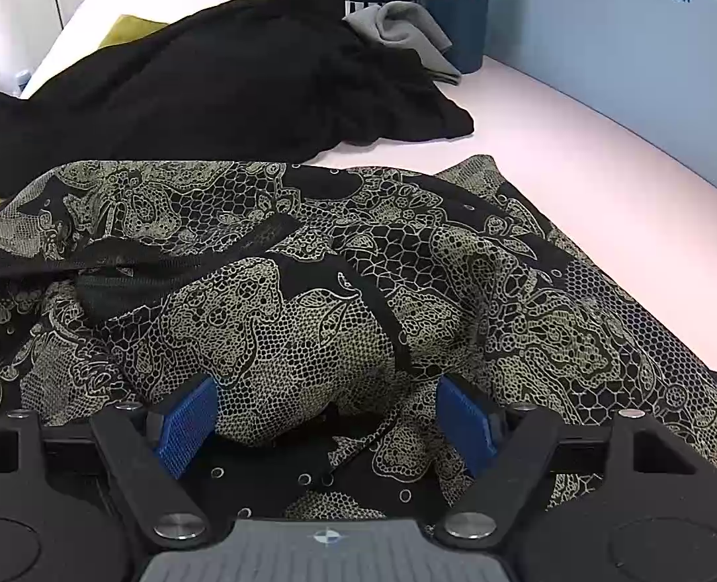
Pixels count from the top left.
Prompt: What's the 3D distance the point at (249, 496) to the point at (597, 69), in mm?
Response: 432 mm

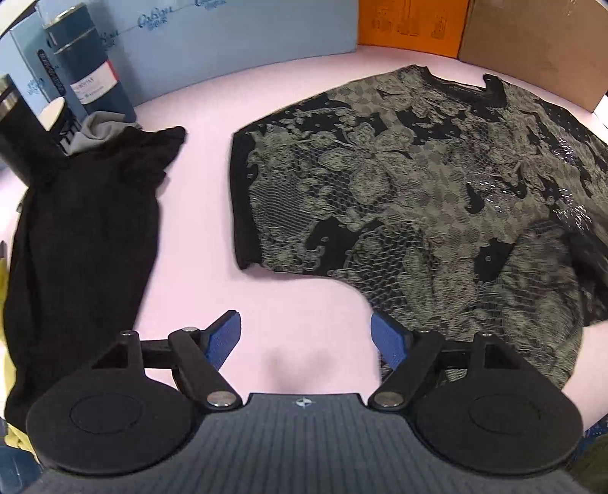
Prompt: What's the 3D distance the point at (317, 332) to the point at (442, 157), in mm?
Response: 231 mm

